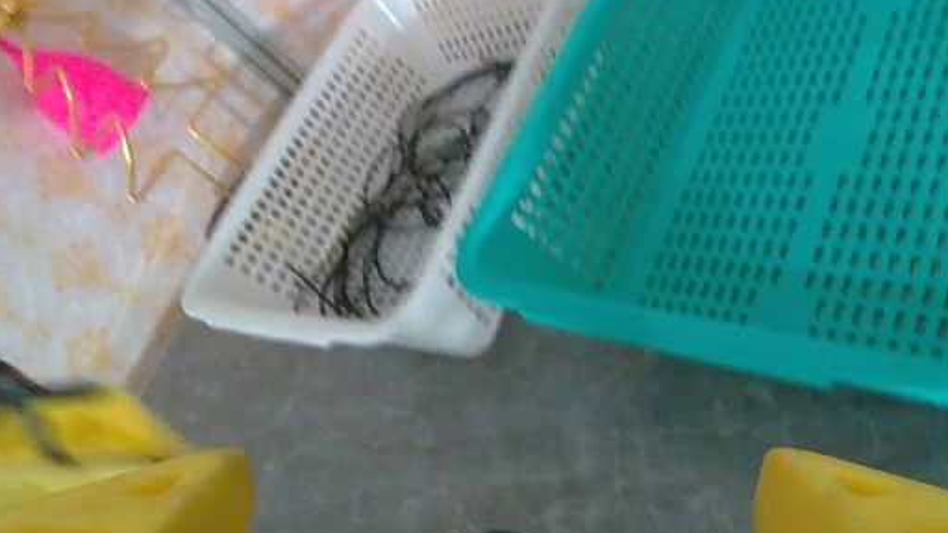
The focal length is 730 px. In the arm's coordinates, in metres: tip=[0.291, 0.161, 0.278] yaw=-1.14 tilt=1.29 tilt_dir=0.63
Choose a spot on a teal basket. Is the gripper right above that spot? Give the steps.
Teal basket: pixel (798, 158)
Spot straight below the gripper: below the picture
Error right in the picture ≈ 0.035 m
Error up in the picture ≈ 0.272 m
Picture right, in the arm's axes = (cos(yaw), sin(yaw)) = (cos(-1.14), sin(-1.14)) = (0.418, -0.909)
Picture up, in the arm's axes = (-sin(yaw), cos(yaw)) = (0.909, 0.418)
Move = error right × picture right + error up × picture up = 0.035 × (0.418, -0.909) + 0.272 × (0.909, 0.418) = (0.262, 0.082) m
Goal = tip + move = (0.291, 0.161) + (0.262, 0.082) = (0.553, 0.243) m
Length of the move = √(0.262² + 0.082²) = 0.275 m
Lined up (within 0.02 m)? 0.275 ≥ 0.02, so no
